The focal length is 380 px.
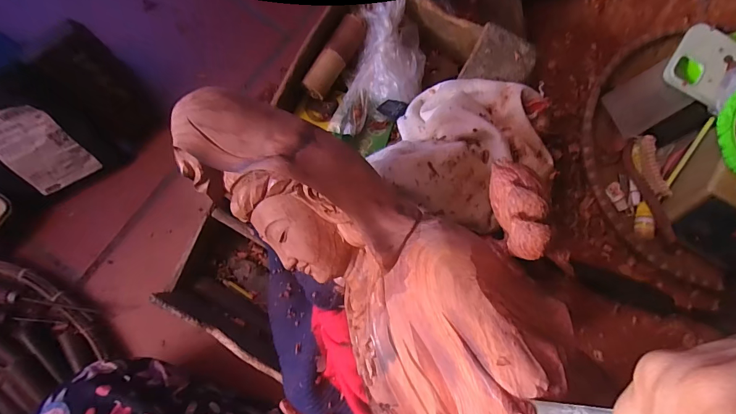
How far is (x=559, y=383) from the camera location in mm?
148

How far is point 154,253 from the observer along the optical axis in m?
0.459

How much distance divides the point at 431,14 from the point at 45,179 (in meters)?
0.470

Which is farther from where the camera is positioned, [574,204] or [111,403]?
[574,204]

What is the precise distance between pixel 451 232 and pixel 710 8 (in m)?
0.603

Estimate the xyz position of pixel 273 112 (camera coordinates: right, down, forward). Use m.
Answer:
(-0.051, -0.052, 0.209)

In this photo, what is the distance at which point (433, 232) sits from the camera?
0.186m

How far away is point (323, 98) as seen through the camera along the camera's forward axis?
16.42 inches

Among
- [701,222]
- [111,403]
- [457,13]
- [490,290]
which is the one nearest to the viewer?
[490,290]

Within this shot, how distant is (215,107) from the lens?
7.91 inches

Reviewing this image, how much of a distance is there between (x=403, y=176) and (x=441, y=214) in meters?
0.043

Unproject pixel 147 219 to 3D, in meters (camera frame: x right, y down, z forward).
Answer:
(-0.268, 0.016, 0.466)

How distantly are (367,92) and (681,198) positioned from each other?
38.1 cm

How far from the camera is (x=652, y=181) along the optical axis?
0.451 m

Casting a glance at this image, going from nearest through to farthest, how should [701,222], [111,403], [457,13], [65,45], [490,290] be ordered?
[490,290], [111,403], [65,45], [701,222], [457,13]

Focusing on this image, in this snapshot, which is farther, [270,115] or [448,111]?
[448,111]

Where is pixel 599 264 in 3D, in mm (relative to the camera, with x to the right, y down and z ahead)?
(285, 71, 456)

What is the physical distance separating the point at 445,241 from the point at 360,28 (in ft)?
1.044

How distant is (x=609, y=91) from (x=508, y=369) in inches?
18.01

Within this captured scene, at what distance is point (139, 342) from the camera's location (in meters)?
0.441

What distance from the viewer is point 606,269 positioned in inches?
17.86

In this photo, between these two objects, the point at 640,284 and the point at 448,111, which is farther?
the point at 640,284

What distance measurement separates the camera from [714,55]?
17.39 inches
